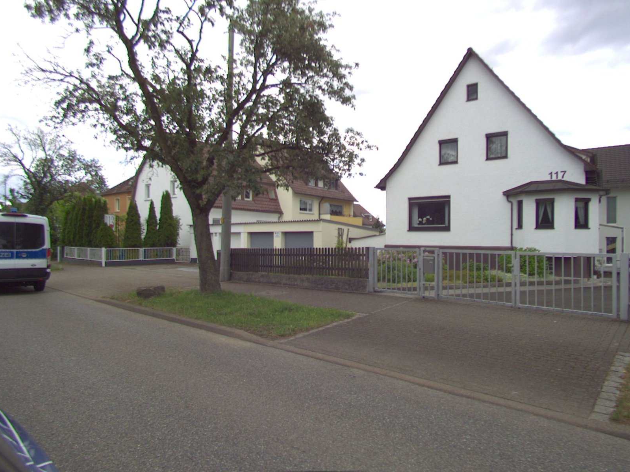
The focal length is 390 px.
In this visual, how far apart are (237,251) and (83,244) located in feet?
58.2

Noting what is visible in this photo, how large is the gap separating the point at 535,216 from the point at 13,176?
2677 cm

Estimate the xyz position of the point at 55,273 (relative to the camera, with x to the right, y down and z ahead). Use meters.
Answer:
(-8.05, 1.14, 12.39)

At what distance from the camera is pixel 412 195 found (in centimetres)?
1916

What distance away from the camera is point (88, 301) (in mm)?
11162

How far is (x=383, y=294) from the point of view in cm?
1021

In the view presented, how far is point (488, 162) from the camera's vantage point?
17.0m

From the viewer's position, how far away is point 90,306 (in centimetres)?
1037

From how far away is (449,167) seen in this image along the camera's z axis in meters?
18.1

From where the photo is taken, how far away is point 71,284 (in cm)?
1556

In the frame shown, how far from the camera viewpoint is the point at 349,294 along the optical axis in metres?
10.5

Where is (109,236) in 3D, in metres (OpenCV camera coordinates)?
(-12.49, 0.01, 24.21)

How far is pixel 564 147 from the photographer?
1508 cm

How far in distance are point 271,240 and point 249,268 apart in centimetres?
882

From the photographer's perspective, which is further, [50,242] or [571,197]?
[571,197]

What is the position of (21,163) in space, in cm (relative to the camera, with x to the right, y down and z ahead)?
(-1639, -394, 2230)

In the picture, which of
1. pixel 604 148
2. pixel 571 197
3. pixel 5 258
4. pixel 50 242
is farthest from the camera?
pixel 604 148

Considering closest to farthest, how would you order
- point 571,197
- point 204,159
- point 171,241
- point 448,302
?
1. point 448,302
2. point 204,159
3. point 571,197
4. point 171,241

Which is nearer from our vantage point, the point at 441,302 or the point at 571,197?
the point at 441,302

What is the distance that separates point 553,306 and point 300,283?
6648mm

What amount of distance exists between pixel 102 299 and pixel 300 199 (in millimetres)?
27328

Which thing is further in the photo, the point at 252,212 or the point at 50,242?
the point at 252,212

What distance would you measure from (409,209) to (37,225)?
49.5 ft
